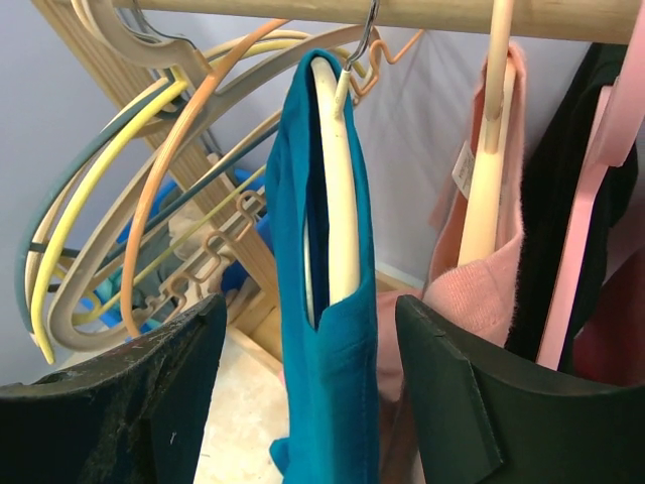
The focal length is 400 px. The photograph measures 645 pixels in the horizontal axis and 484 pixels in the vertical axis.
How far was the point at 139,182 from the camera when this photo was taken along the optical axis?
0.287 metres

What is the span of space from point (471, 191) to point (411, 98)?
0.357 metres

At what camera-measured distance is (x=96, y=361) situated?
0.283 feet

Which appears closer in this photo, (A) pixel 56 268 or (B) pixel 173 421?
(B) pixel 173 421

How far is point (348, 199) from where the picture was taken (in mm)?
167

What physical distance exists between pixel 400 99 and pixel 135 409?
48.7 centimetres

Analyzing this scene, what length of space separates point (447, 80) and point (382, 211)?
0.954ft

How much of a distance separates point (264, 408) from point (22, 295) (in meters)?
0.432

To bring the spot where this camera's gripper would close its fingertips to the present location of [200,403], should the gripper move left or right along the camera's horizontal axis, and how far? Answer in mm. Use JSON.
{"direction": "left", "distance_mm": 32}

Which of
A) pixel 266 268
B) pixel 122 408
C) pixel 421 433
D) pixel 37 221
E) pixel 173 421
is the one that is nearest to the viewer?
pixel 122 408

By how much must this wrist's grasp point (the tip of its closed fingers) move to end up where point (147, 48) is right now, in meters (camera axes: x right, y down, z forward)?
(-0.112, -0.150, 0.110)

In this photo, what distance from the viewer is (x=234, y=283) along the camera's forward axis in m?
0.706

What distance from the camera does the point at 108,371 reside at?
79mm

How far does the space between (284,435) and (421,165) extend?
44.5 centimetres

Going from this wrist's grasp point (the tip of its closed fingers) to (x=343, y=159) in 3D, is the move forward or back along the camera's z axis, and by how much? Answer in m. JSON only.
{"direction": "forward", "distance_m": 0.025}

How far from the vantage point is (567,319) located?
0.519 feet

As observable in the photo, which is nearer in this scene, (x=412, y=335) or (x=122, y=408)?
(x=122, y=408)

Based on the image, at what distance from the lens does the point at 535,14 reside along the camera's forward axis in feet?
0.349

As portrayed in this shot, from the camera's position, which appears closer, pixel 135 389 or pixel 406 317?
pixel 135 389

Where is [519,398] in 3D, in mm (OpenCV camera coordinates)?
(30, 24, 60)

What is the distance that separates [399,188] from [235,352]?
0.406m

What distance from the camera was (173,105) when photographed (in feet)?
0.976

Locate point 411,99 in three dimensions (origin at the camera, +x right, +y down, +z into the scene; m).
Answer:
(0.109, -0.178, 0.480)

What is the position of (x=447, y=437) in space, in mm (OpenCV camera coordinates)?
(30, 45, 92)

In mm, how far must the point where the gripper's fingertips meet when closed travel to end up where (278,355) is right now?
558

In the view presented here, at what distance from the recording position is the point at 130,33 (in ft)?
0.820

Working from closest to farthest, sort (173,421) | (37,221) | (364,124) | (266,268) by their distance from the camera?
1. (173,421)
2. (37,221)
3. (364,124)
4. (266,268)
